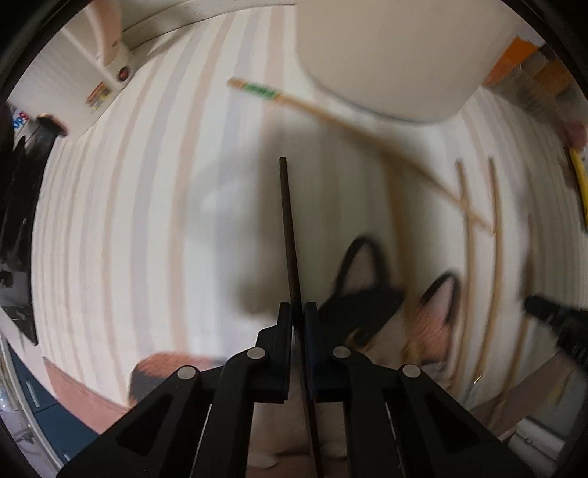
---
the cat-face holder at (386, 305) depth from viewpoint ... 12.5 cm
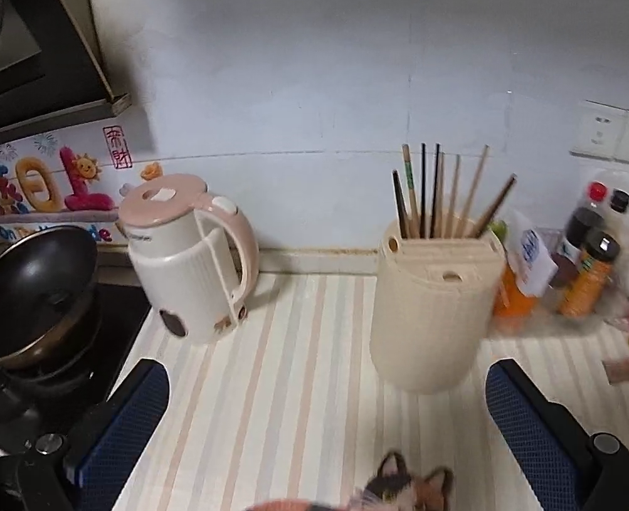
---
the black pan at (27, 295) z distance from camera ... 57.5 cm
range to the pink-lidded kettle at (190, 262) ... 49.1 cm
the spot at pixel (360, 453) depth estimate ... 43.4 cm
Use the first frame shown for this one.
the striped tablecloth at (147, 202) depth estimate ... 13.9 cm
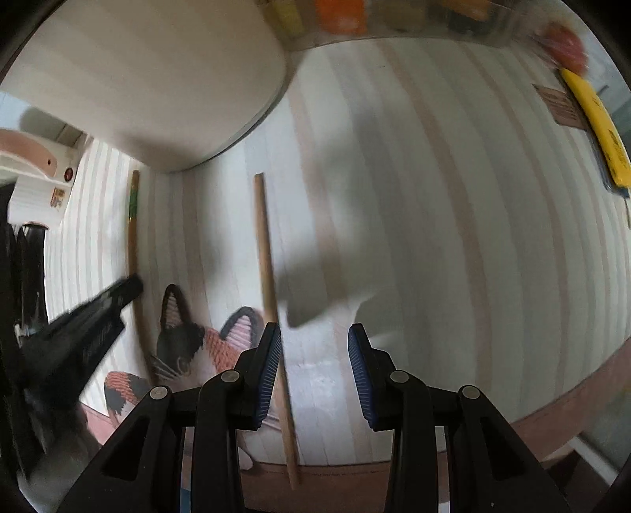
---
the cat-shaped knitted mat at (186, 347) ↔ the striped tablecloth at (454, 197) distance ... 18.4 cm
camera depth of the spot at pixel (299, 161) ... 12.7 cm
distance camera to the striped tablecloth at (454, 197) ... 10.7 cm
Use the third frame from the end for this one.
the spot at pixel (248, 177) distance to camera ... 13.6 cm
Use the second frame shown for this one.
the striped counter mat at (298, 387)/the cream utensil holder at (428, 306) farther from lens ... The striped counter mat
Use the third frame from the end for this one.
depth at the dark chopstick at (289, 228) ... 13.0 cm
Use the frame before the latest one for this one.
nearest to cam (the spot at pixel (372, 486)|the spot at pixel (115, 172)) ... The spot at pixel (372, 486)
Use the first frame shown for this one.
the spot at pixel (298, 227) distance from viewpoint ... 13.2 cm
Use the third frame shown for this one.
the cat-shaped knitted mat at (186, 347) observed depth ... 14.0 cm
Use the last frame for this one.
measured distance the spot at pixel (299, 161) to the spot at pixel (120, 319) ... 17.5 cm
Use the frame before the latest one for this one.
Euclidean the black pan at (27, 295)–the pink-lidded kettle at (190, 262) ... 39.1 cm
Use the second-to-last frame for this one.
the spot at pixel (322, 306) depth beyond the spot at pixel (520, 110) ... 16.6 cm
